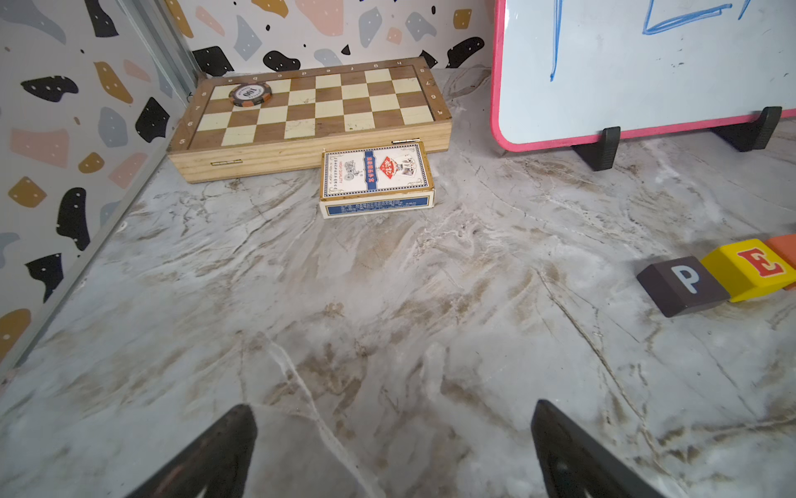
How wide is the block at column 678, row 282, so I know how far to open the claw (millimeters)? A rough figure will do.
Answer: 36
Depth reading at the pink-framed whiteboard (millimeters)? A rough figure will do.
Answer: 215
